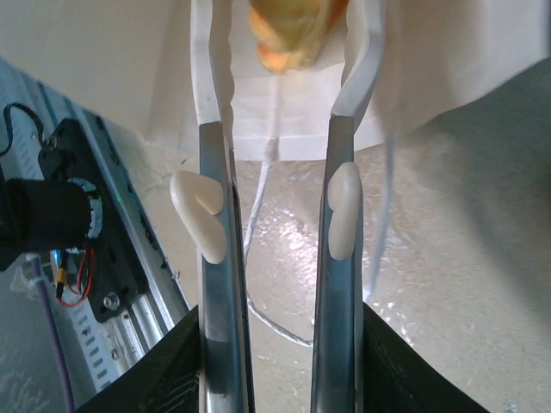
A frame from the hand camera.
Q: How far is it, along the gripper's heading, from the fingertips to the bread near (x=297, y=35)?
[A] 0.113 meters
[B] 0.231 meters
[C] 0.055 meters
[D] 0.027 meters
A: A
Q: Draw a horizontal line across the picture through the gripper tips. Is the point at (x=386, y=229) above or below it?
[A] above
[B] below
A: A
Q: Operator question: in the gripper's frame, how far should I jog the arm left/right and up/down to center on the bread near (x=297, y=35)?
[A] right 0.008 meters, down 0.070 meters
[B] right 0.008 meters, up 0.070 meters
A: B
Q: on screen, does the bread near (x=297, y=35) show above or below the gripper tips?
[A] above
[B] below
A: A
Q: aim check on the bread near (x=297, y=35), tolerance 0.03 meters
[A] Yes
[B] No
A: B
